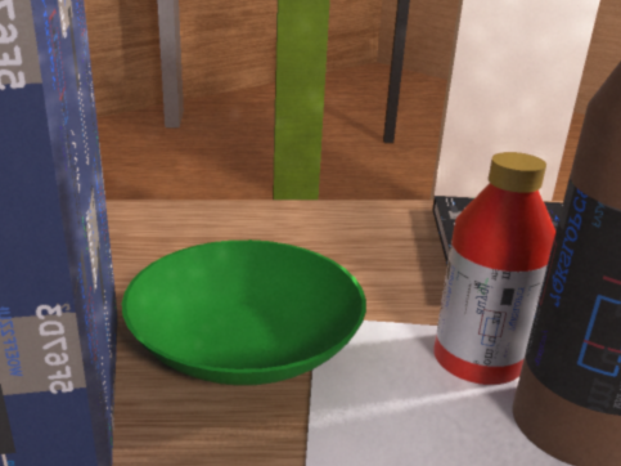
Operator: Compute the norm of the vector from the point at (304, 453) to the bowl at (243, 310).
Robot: ~0.139 metres
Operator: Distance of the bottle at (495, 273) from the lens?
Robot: ~0.396 metres
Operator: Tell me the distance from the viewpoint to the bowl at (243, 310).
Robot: ~0.485 metres
